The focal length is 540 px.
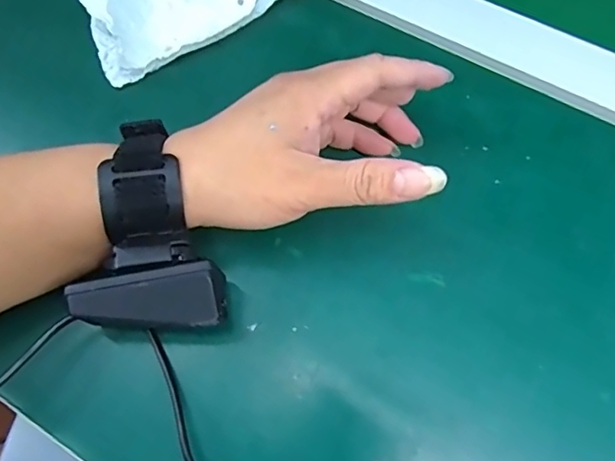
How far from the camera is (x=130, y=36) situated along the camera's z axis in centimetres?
31.9

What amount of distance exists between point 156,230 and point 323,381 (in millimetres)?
109

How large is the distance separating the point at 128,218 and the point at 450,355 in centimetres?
16.7

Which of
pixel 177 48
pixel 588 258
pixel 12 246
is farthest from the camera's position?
pixel 177 48

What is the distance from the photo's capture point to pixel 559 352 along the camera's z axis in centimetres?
27.3

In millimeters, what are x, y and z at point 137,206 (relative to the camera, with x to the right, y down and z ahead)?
(-74, -11, 233)

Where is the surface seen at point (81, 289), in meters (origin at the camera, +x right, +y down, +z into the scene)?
(-0.104, 0.027, 0.250)

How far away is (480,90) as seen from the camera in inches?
12.72

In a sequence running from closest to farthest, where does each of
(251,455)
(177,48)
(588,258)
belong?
(251,455) < (588,258) < (177,48)

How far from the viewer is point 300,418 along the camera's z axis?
26.4cm

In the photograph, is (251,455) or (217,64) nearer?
(251,455)

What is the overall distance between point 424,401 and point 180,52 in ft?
0.80

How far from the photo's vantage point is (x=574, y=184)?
0.30 metres

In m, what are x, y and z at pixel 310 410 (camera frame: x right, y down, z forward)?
(0.001, 0.086, 0.266)

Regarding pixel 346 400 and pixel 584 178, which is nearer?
pixel 346 400

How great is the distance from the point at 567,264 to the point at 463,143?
0.280 ft

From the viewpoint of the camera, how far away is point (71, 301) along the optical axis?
0.25 m

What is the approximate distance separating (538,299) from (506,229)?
39 millimetres

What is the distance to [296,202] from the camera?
0.790ft

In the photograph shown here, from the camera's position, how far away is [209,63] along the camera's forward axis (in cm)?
34.7

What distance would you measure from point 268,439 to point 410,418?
0.07m

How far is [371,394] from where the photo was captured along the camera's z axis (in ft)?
0.88

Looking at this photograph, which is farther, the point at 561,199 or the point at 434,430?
the point at 561,199
